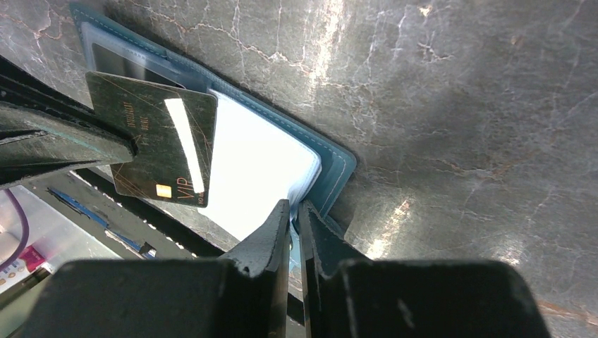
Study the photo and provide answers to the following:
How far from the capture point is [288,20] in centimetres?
10.9

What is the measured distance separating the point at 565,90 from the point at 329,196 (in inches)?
3.53

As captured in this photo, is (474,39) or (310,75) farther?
(310,75)

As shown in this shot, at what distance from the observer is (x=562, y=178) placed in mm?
94

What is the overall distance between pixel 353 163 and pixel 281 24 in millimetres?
61

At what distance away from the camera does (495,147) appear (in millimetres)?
98

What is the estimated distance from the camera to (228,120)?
14.5cm

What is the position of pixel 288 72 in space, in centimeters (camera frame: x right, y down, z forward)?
(-0.3, -3.9, 12.1)

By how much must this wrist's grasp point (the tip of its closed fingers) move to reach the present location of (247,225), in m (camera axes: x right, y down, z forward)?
(-0.029, 0.017, 0.038)

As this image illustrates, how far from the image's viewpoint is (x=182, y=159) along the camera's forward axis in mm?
167

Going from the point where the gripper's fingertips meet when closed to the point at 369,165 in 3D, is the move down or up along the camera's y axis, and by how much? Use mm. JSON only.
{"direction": "up", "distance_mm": 19}

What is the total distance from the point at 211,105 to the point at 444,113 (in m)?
0.098

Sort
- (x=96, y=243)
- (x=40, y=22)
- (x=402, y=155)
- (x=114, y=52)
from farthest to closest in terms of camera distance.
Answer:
(x=96, y=243) > (x=40, y=22) > (x=114, y=52) > (x=402, y=155)

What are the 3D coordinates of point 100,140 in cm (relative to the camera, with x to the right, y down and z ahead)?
(-9.4, -1.4, 14.4)

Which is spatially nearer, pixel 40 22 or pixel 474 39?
pixel 474 39

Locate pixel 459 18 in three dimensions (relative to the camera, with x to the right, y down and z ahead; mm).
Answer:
(45, -43, 85)

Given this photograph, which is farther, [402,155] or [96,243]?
[96,243]

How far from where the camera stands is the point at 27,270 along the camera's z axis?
63.4 cm

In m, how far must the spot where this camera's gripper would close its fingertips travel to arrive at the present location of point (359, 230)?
0.034

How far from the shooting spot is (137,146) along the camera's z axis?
0.160 meters

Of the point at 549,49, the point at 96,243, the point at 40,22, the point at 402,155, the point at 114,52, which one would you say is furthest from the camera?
the point at 96,243

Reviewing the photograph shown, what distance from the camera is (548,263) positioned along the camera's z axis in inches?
4.35

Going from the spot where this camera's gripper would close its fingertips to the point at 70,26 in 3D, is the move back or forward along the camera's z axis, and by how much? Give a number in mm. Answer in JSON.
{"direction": "forward", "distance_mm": 25}

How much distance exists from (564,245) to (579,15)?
0.246ft

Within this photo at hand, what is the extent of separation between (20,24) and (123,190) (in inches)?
5.30

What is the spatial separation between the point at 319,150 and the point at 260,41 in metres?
0.050

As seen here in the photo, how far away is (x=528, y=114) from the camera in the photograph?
0.089 meters
